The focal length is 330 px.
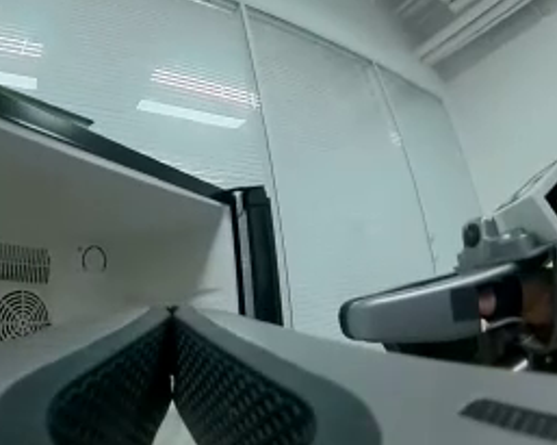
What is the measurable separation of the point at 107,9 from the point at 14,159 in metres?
1.09

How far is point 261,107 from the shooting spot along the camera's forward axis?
1.30 metres

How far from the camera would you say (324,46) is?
5.792ft

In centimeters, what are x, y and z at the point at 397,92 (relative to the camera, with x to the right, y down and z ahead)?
(85.7, -85.0, 221.7)

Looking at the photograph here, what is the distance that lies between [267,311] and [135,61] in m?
0.96

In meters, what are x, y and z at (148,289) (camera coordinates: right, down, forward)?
(-0.191, 0.109, 0.479)

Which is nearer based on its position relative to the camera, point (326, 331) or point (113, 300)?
point (113, 300)

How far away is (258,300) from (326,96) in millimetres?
1409

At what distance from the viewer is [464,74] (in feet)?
9.40

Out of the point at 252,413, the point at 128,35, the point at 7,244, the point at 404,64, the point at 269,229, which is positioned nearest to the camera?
the point at 252,413

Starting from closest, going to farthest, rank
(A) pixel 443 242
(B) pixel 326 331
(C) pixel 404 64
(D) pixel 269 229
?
(D) pixel 269 229
(B) pixel 326 331
(A) pixel 443 242
(C) pixel 404 64

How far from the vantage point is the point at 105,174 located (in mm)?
268

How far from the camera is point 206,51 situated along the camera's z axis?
1.18m

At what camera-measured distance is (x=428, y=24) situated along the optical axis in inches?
108.50

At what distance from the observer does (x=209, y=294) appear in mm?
441

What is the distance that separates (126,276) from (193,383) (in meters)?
0.45

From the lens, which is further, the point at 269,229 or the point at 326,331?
the point at 326,331

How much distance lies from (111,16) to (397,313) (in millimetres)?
1260

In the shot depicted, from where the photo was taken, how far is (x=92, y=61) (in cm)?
85.2

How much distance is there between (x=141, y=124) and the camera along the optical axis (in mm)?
937

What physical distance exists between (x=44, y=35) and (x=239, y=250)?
0.96m

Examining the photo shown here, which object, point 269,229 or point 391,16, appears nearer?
point 269,229

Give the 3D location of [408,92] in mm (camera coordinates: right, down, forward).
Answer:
(991, -898, 2349)
